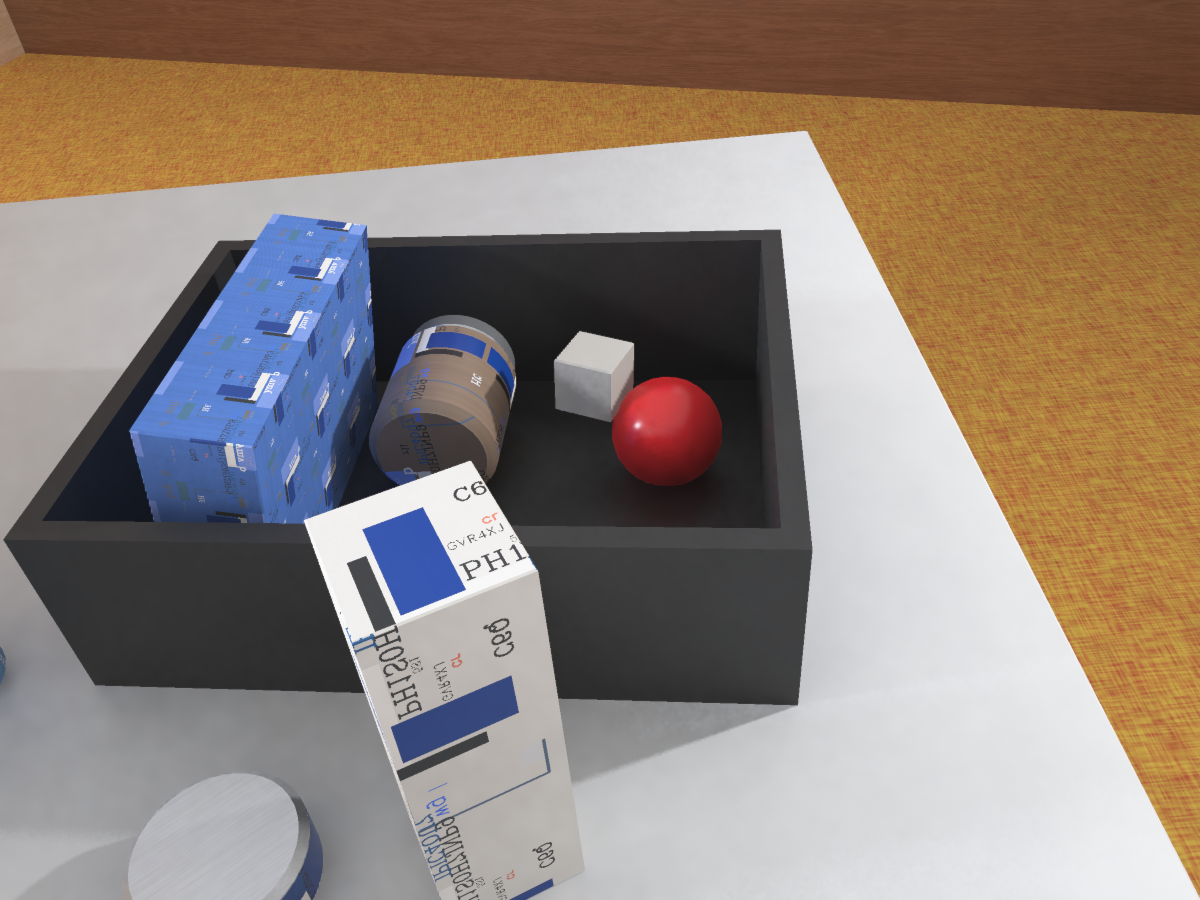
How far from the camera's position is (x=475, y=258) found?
722 mm

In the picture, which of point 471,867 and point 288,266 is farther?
point 288,266

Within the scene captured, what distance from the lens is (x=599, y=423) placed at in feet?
2.439

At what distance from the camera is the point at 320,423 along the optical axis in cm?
62.5

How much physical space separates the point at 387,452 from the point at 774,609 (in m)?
0.283

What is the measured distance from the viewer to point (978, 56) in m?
3.118

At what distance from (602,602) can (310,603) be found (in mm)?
151

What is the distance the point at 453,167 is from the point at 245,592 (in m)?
0.670

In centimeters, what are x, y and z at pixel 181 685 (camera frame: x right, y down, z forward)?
(-23.9, 13.4, 59.0)

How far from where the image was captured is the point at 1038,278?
7.999 feet

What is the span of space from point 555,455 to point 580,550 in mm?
235

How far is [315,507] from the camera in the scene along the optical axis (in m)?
0.638

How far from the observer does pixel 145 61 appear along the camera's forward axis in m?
4.024

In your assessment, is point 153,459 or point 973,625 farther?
point 973,625

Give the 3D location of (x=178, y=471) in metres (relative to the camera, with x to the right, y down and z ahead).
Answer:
(-0.213, 0.011, 0.524)

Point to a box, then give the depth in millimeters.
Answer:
(268, 385), 545 millimeters

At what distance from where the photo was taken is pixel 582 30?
3.436 meters
